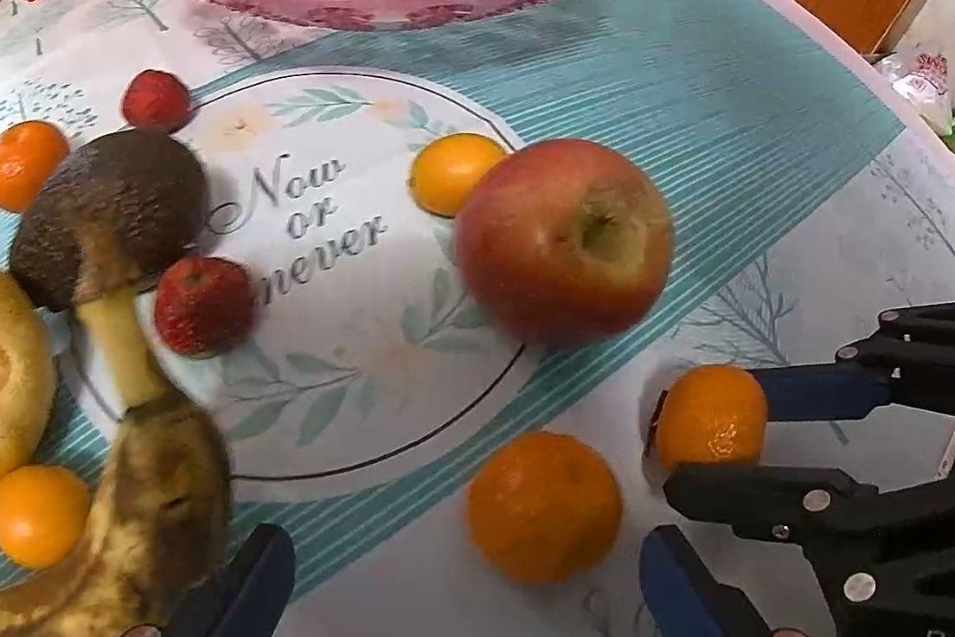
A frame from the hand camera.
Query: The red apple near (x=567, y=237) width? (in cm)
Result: 5.8 centimeters, roughly.
